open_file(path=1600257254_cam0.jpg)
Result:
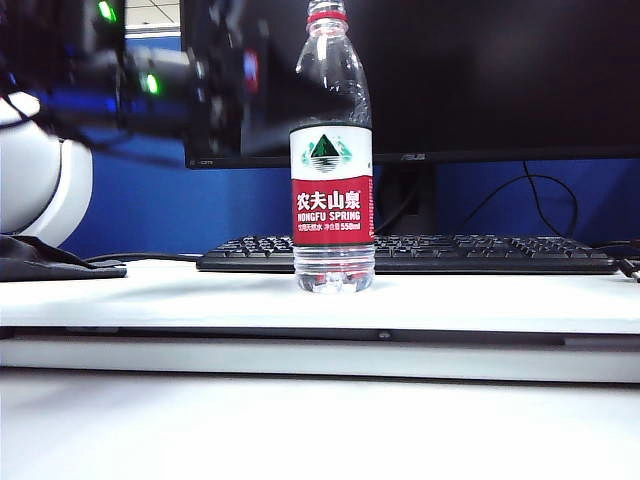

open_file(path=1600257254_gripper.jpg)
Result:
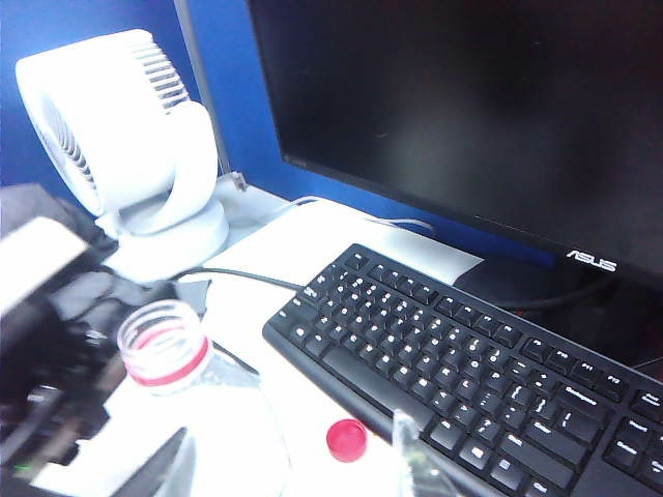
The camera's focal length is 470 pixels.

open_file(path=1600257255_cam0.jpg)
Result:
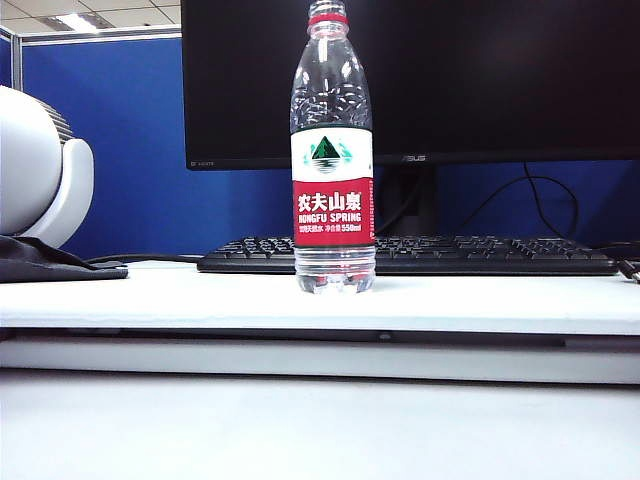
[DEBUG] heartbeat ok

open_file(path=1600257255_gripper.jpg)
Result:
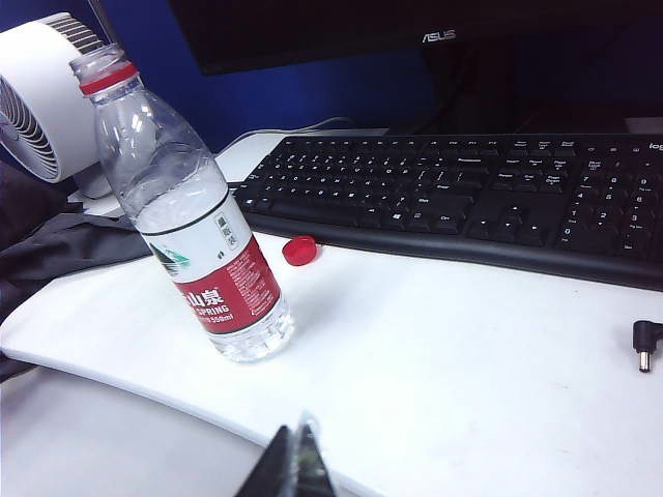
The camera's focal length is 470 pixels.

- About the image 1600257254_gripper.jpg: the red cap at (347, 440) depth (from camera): 0.372 meters
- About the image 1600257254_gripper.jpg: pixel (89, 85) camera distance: 0.513 meters
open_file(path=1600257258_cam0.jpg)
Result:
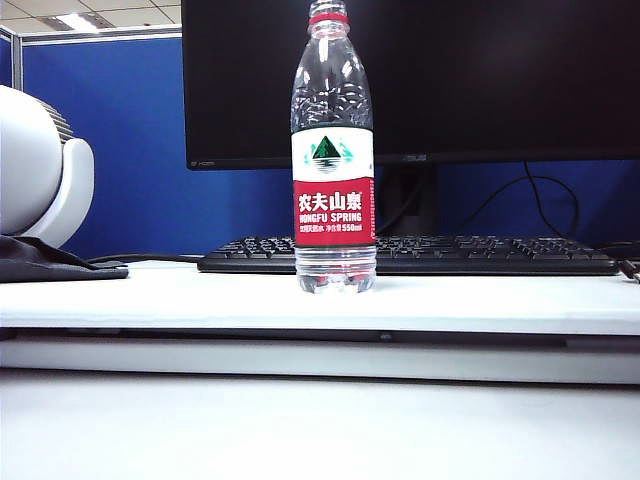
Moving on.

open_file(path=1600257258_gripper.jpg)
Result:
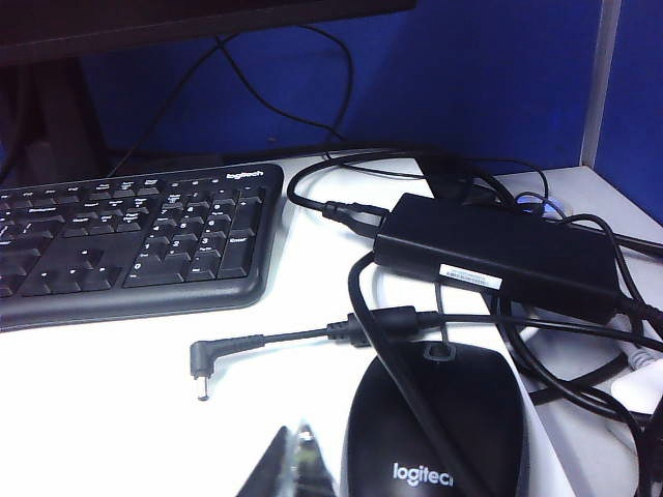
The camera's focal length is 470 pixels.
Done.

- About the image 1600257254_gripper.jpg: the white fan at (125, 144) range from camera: 0.531 meters
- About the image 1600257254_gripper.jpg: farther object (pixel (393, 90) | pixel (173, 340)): Pixel (393, 90)
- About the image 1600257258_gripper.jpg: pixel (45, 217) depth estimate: 0.353 meters
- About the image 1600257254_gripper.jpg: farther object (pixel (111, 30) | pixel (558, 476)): Pixel (111, 30)
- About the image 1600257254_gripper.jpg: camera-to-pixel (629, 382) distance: 0.351 meters
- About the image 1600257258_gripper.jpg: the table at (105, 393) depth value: 0.239 meters
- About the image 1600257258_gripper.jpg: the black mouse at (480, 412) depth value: 0.160 meters
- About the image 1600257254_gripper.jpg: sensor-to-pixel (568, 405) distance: 0.348 meters
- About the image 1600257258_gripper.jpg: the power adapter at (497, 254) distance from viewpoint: 0.265 meters
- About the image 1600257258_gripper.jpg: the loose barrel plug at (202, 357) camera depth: 0.231 meters
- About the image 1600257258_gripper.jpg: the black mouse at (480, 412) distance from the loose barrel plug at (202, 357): 0.135 meters
